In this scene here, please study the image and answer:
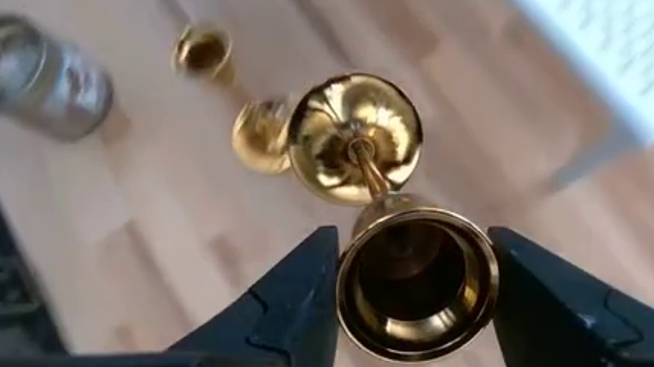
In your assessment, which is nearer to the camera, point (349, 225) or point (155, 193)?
point (349, 225)

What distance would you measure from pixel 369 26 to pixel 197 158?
7.55 inches

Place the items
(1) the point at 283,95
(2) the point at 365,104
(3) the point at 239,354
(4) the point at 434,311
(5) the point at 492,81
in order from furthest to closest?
1. (1) the point at 283,95
2. (5) the point at 492,81
3. (2) the point at 365,104
4. (4) the point at 434,311
5. (3) the point at 239,354

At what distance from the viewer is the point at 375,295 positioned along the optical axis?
106 millimetres

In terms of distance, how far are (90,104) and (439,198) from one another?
1.011ft

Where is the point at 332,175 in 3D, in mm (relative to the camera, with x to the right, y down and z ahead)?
(3, -4, 245)

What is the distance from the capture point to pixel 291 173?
0.426 meters

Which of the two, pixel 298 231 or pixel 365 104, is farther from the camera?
pixel 298 231

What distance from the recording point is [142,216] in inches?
17.33

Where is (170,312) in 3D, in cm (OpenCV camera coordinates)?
(-12.6, 10.4, 42.0)

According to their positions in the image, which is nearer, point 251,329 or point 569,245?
point 251,329

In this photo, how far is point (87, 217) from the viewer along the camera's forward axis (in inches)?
17.63

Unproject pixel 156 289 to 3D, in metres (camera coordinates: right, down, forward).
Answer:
(-0.139, 0.087, 0.425)

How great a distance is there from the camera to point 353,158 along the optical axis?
0.784ft

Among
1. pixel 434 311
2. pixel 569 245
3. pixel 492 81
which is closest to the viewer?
pixel 434 311

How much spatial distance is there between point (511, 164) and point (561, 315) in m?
0.352

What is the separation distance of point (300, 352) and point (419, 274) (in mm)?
48

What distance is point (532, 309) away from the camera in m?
0.077

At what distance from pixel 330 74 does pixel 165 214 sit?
0.187 metres

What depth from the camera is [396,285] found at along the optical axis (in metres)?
0.108

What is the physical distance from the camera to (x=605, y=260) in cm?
37.1

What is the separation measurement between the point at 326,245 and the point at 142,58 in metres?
0.431

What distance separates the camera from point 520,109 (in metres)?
0.405
